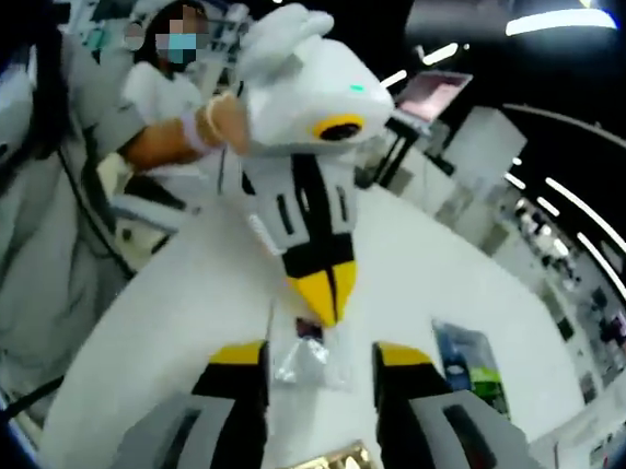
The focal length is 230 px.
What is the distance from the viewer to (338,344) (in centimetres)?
16.2

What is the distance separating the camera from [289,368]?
0.133 meters

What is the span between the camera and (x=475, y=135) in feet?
10.038

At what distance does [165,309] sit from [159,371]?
4.3 centimetres

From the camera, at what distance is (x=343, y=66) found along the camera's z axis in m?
0.085

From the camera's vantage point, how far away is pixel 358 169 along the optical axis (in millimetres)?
474

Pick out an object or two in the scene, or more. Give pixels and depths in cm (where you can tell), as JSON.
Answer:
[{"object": "person", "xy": [169, 84], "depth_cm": 52.7}, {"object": "clear sachet", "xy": [305, 361]}, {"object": "laptop", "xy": [431, 95], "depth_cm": 57.9}]

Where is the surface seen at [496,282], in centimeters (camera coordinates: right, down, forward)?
(44.4, 11.4, 42.7)

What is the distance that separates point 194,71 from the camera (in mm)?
2318

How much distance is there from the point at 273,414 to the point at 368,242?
0.781 feet

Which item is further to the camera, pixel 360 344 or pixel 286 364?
pixel 360 344

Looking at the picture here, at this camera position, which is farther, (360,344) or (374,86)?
(360,344)

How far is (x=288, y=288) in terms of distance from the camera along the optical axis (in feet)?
0.613

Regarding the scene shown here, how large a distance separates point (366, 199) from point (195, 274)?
0.333m

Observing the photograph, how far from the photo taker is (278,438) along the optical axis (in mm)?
92

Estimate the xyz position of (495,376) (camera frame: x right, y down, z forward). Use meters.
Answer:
(0.223, 0.175, 0.178)

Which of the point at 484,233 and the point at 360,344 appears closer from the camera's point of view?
the point at 360,344
